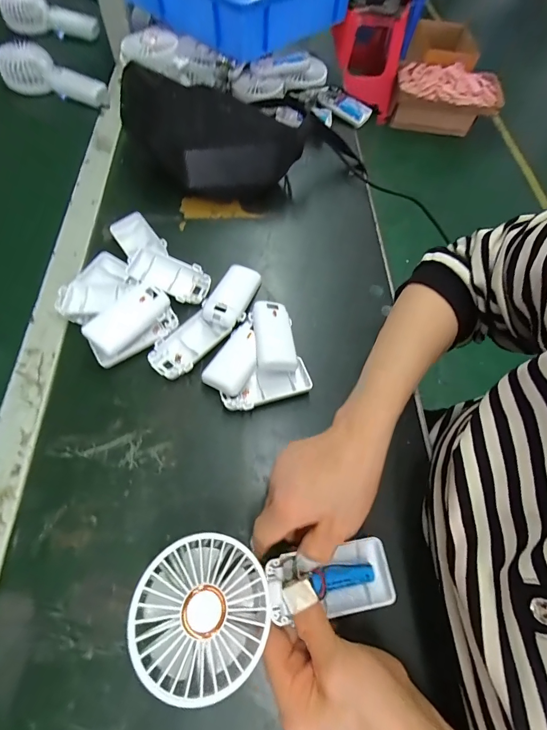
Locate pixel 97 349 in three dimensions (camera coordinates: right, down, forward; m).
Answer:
(-0.187, -0.016, 0.371)

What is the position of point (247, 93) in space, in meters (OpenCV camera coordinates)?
(-0.044, -0.458, 0.580)

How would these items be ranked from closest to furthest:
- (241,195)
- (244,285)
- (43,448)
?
(43,448)
(244,285)
(241,195)

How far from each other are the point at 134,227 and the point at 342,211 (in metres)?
0.295

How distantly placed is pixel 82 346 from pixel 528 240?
1.406 feet

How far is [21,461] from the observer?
1.093 feet

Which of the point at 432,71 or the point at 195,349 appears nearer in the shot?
the point at 195,349

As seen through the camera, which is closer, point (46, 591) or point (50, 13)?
point (46, 591)

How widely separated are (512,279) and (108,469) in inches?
15.09

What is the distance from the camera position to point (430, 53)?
2094 millimetres

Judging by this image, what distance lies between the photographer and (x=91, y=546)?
308mm

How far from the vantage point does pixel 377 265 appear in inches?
18.57

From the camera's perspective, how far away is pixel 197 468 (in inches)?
13.33

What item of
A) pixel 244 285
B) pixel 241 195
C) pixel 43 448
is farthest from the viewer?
pixel 241 195

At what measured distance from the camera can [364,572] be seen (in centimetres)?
26.7

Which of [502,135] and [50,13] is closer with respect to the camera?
[50,13]

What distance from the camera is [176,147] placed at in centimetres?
47.5

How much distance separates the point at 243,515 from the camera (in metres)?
0.329

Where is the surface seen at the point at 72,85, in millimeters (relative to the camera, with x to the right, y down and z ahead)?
(-369, -514, 633)

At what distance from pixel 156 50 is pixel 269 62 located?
7.27 inches

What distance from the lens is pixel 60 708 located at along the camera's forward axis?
10.41 inches

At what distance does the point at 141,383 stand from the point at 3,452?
5.36 inches
